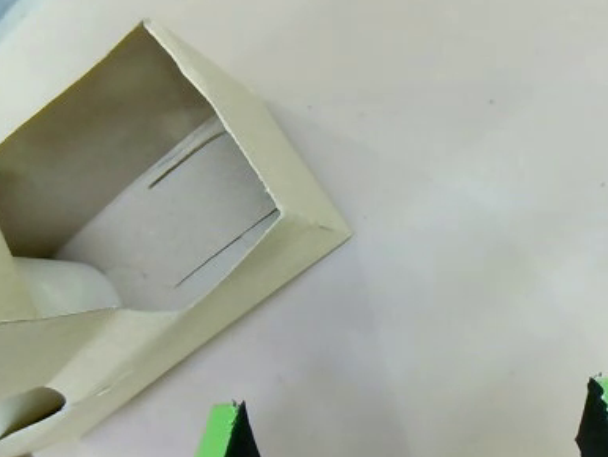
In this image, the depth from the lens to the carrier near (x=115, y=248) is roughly 273mm.
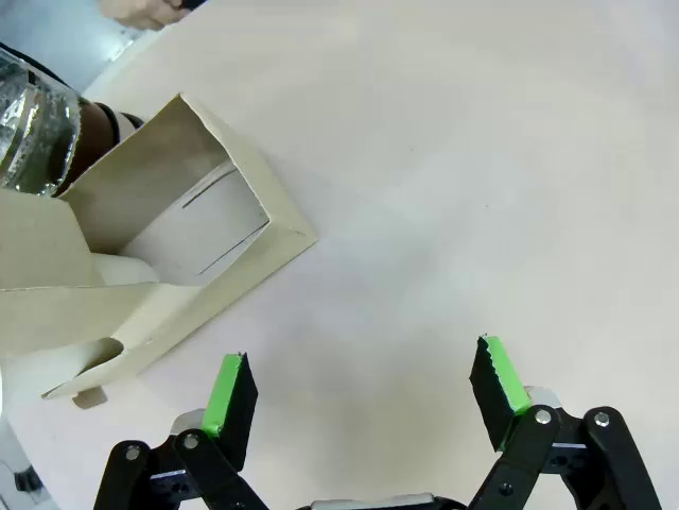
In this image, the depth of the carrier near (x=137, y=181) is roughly 203mm.
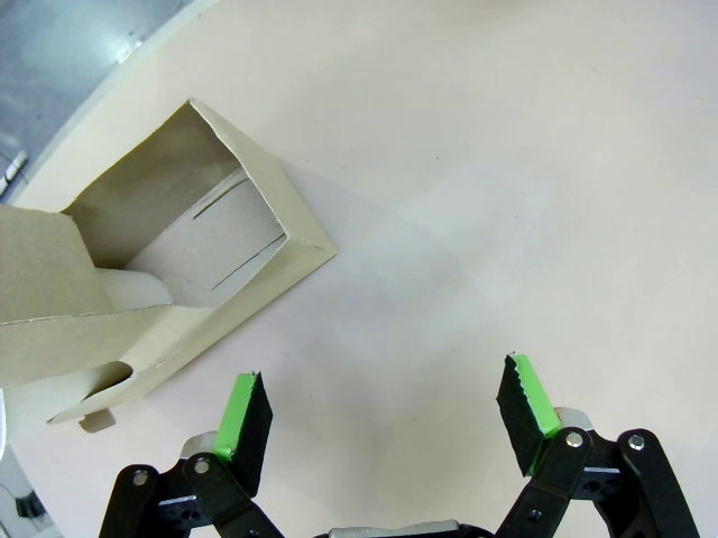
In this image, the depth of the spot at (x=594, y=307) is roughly 218mm.
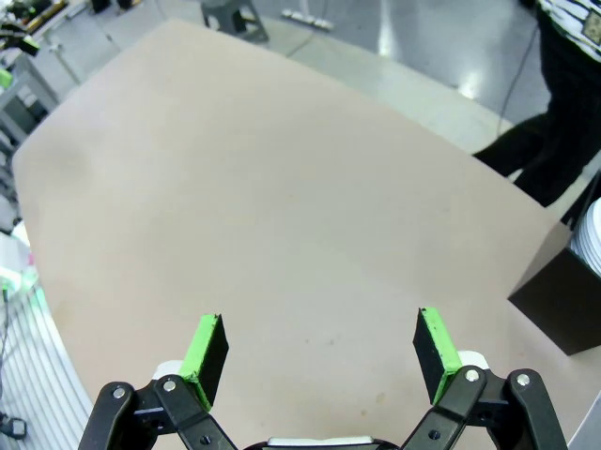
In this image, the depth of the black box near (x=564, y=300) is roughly 244mm.
